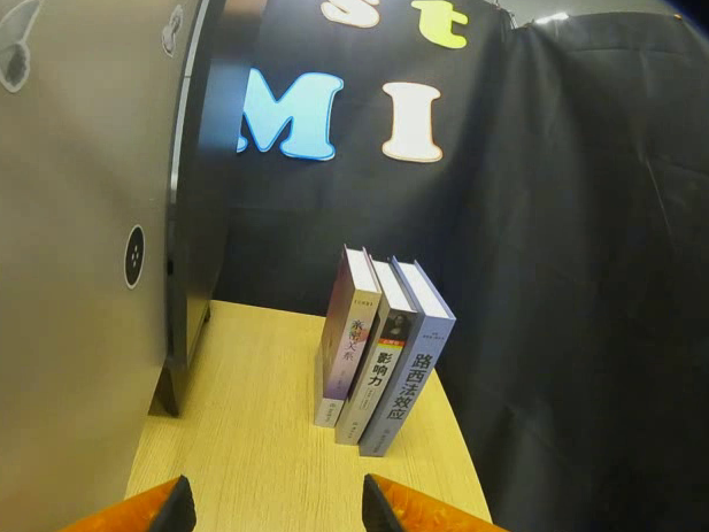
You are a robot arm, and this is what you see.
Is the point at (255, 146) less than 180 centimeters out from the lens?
Yes.

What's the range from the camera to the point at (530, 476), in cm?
I'd say 67.5 centimeters.

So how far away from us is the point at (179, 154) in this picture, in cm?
Its depth is about 27.1 centimeters.

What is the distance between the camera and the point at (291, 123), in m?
It's roughly 0.863 meters from the lens.

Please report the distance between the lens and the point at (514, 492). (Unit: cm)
Roughly 68.5 centimeters from the viewpoint.

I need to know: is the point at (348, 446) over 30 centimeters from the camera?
Yes.

